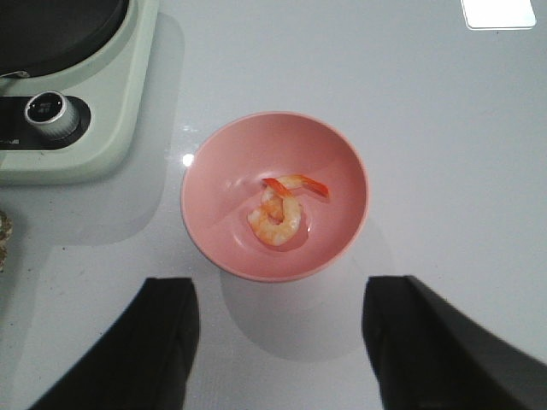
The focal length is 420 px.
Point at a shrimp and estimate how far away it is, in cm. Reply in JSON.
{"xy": [274, 234], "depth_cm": 33.1}
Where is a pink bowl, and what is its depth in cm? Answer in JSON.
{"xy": [261, 145], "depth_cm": 34.2}
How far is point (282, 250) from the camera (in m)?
0.33
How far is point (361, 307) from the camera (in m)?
0.32
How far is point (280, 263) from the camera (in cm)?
32.4
